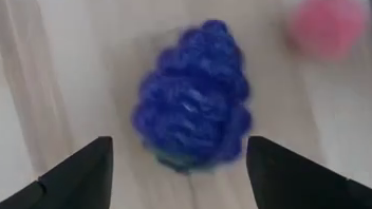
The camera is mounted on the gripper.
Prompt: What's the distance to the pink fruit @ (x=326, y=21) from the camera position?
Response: 144 millimeters

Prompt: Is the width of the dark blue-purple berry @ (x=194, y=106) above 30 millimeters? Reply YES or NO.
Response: YES

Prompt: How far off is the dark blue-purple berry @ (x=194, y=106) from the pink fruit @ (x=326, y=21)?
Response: 71 millimeters

